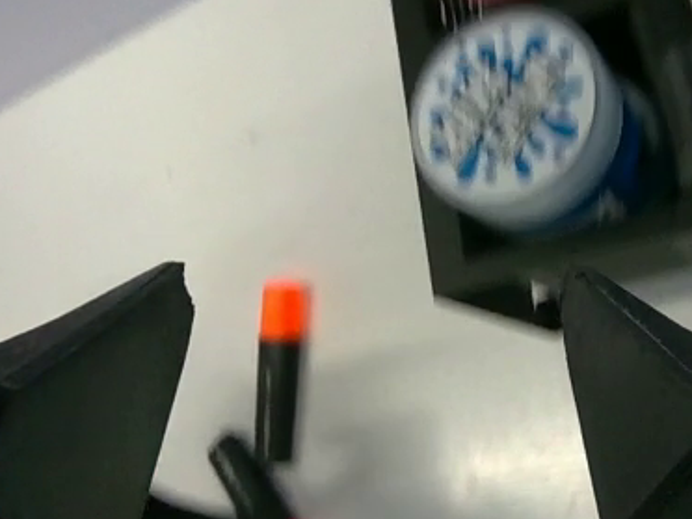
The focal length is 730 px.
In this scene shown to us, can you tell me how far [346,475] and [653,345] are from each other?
33.6cm

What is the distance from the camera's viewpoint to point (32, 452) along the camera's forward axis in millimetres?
93

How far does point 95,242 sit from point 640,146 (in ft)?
1.495

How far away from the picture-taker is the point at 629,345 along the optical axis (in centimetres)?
10.4

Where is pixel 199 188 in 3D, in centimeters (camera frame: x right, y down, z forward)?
(-10.4, -5.1, 52.9)

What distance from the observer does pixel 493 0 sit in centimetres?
27.4

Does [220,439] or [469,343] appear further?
[220,439]

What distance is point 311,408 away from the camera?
0.436 m

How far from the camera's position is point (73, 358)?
102 mm

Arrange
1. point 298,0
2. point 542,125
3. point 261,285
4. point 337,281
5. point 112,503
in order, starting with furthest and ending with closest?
point 298,0
point 261,285
point 337,281
point 542,125
point 112,503

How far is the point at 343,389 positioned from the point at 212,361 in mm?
105

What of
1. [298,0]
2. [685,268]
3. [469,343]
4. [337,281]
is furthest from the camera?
[298,0]

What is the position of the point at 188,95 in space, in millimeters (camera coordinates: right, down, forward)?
(-120, -125, 558)

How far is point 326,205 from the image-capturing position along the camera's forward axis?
0.460 m

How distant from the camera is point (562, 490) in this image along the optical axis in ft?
1.131

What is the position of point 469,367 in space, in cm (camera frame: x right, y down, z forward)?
(6.5, 5.6, 38.4)

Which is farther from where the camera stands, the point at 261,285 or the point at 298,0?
the point at 298,0

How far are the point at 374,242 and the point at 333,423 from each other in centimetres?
10.5

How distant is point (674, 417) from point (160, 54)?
56.8cm

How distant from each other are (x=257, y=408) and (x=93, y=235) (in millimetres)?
230

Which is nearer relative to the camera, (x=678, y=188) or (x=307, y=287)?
(x=678, y=188)

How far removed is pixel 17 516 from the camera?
0.090 meters

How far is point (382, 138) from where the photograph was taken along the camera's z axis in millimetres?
445
